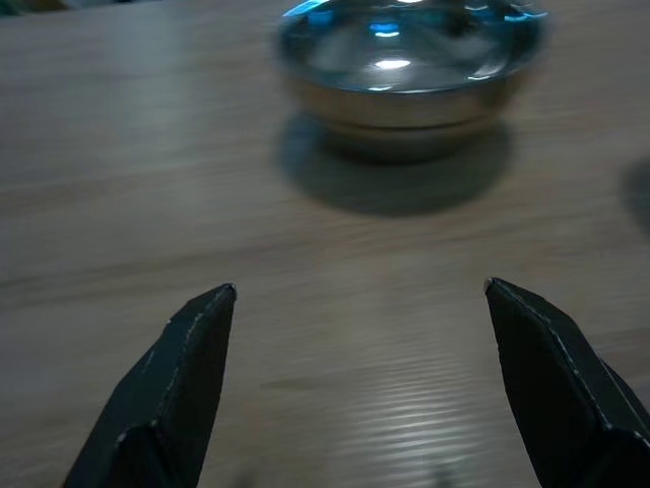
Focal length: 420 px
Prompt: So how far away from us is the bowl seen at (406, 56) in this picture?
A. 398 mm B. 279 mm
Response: B

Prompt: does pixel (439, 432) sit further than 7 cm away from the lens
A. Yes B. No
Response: A

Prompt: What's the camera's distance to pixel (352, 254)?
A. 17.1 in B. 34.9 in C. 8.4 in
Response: C

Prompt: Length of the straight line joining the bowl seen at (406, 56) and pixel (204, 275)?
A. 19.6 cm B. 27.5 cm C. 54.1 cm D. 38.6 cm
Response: A

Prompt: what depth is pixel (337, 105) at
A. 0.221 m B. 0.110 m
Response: A

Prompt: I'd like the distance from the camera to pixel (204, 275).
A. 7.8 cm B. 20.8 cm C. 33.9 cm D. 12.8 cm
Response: B

